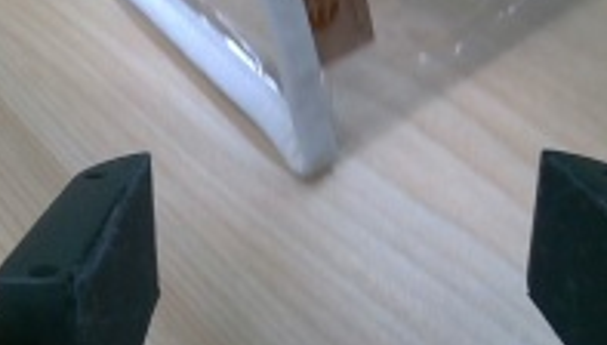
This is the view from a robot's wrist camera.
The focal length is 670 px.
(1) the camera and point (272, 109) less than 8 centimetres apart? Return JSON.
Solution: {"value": false}
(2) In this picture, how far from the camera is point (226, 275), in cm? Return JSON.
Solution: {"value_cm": 15.7}
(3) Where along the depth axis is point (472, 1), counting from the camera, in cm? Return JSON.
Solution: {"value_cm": 21.2}
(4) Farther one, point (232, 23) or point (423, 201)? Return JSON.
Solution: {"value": "point (232, 23)"}
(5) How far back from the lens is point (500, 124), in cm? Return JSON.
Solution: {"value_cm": 18.6}
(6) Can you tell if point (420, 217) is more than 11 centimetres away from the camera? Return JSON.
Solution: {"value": true}
